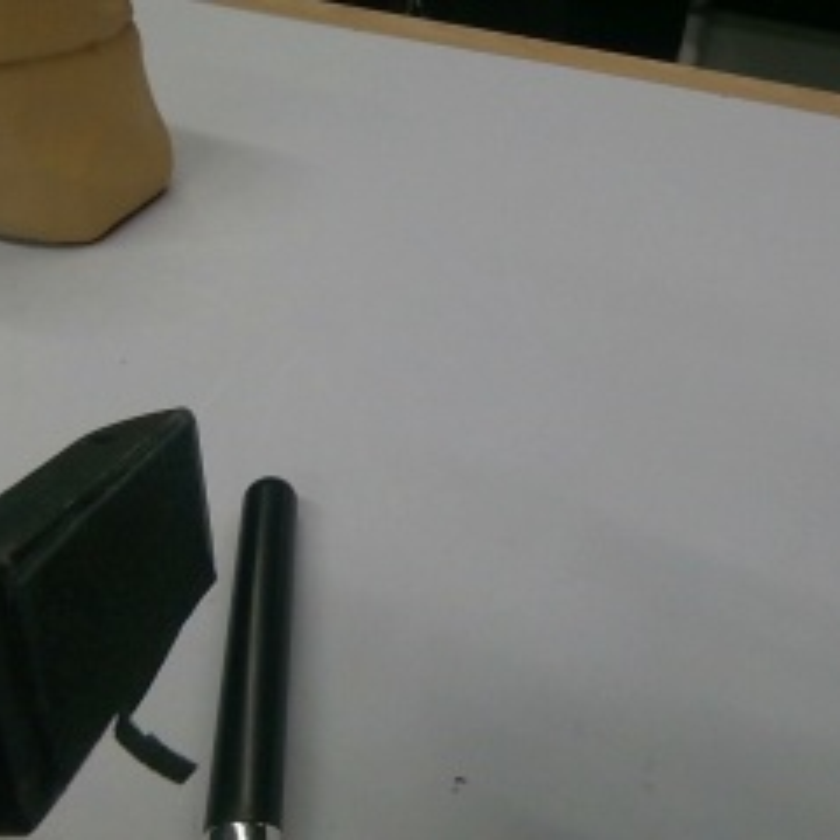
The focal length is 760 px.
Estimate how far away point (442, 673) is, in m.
0.147
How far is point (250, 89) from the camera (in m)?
0.350
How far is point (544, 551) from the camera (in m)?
0.169
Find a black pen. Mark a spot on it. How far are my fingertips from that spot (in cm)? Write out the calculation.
Where the fingertips would meet: at (566, 463), depth ~ 11.2 cm
Black pen: at (246, 778), depth ~ 12.0 cm
Ahead = object depth - fingertip depth = 12.0 - 11.2 = 0.8 cm
Right of the fingertips ~ -5.0 cm
Down from the fingertips ~ 5.1 cm
Straight-line distance = sqrt(ahead**2 + right**2 + down**2) = sqrt(0.8**2 + (-5.0)**2 + 5.1**2) = 7.2 cm
